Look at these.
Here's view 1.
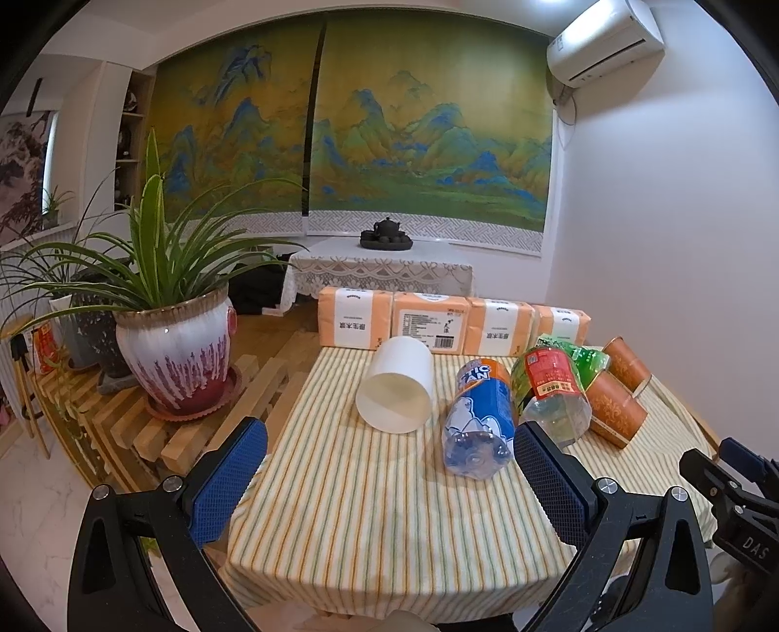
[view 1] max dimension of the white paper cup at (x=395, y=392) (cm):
11.1
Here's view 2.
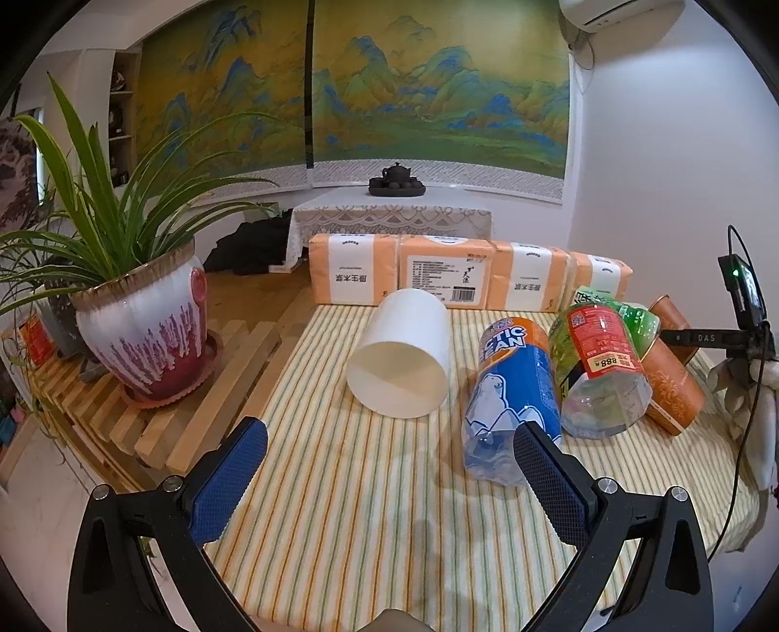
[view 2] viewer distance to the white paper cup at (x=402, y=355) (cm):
20.4
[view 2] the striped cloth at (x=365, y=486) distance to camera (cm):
18.2
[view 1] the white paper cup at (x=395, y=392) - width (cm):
7.1
